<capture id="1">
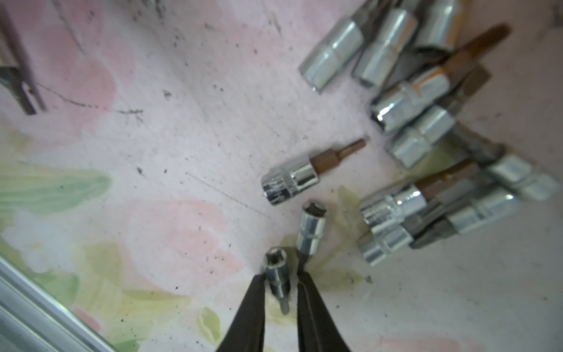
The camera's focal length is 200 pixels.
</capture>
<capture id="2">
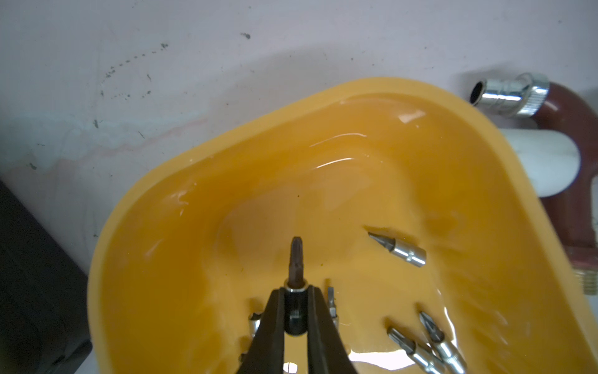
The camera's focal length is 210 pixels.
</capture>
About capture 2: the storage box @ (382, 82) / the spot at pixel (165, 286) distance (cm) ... 13
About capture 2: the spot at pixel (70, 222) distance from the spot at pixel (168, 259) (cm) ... 11
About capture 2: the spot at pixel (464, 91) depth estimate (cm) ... 14
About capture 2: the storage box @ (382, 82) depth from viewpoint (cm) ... 7
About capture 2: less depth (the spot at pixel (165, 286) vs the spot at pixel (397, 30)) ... spot at pixel (165, 286)
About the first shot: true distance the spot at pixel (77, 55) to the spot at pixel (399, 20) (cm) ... 11
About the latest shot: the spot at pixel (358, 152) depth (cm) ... 13
